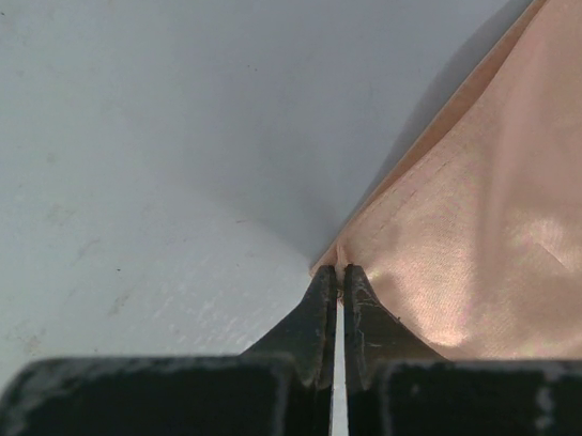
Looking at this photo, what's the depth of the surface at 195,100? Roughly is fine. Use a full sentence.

From the lens, the surface at 195,100 is about 13 cm away.

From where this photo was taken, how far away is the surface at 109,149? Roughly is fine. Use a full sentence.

Along the camera's viewing axis, the surface at 109,149 is 13 cm out.

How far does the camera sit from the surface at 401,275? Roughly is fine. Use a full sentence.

In camera coordinates, the surface at 401,275 has a depth of 16 cm.

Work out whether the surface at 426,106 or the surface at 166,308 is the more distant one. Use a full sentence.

Between the surface at 426,106 and the surface at 166,308, the object deeper in the scene is the surface at 166,308.

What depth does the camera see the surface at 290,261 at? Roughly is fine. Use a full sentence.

Relative to the camera, the surface at 290,261 sits at a depth of 15 cm.

